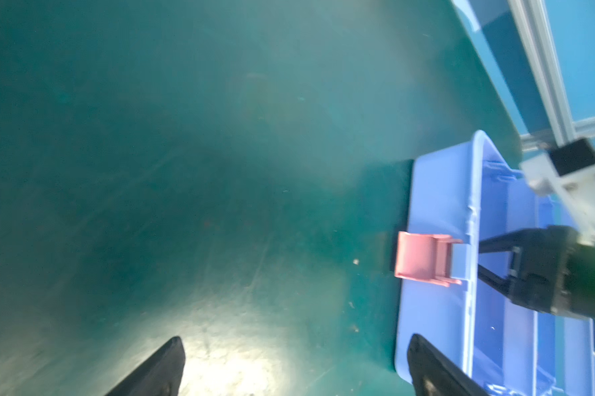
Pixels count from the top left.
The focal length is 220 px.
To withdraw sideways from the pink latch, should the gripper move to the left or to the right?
left
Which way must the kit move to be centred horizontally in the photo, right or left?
left
